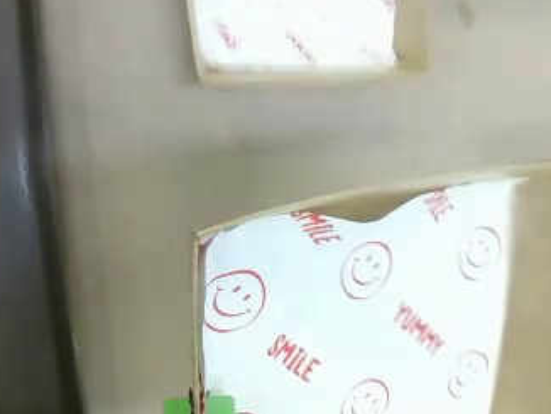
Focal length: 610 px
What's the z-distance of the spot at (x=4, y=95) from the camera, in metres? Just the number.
0.314
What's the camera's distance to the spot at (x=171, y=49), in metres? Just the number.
0.332
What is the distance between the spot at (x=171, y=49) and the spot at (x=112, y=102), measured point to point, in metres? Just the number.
0.044
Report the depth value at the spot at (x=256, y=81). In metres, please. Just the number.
0.338
